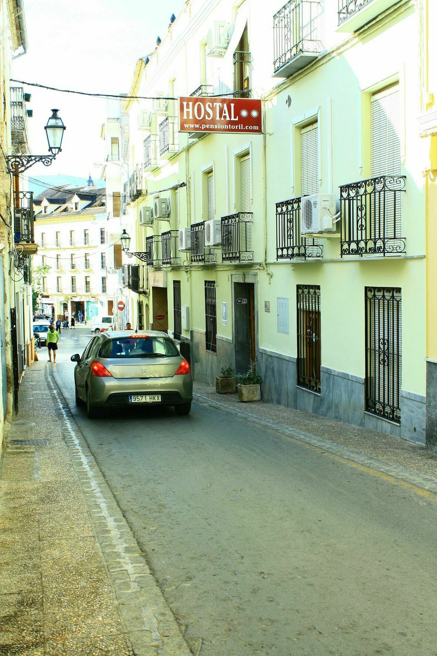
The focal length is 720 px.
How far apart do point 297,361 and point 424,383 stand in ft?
16.1

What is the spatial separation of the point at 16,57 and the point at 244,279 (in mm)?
10332

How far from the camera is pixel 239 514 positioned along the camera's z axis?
6.39m

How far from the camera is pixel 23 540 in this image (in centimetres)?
577

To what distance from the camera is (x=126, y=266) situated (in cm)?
3691

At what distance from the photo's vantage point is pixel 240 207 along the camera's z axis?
1756 cm

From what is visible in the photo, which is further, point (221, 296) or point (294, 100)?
point (221, 296)

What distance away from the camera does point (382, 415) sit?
10.8m

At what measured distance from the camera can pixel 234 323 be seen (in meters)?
18.2

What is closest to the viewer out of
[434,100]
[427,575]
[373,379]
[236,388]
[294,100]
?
[427,575]

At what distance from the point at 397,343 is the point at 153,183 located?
63.8 feet

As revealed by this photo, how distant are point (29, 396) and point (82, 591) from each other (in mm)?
13114

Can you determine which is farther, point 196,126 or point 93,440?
point 196,126

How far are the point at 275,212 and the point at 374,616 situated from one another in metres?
11.4

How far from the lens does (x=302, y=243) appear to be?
13155 millimetres

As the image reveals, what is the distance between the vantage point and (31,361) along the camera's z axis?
33.8m

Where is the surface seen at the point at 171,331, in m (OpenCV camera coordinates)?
(-1.72, 0.12, 26.41)

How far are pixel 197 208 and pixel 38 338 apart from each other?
105 feet

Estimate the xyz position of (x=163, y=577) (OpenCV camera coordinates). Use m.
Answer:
(-0.38, 1.73, 5.00)

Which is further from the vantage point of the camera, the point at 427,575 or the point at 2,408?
the point at 2,408

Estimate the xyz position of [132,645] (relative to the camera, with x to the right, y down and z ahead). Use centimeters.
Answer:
(-48, 178, 403)

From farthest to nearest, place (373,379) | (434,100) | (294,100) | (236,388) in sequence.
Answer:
(236,388)
(294,100)
(373,379)
(434,100)

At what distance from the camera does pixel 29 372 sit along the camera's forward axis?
27.4 m
